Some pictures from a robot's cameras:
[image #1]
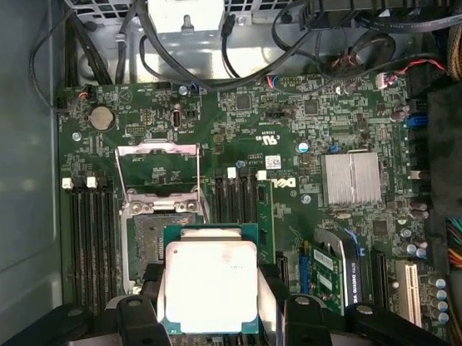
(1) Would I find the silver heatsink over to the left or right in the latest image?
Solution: Right
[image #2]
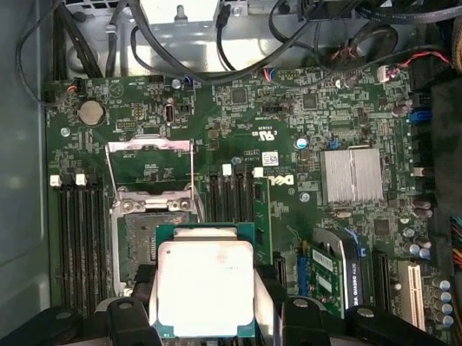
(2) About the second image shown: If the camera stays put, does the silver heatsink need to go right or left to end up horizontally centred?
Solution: Left
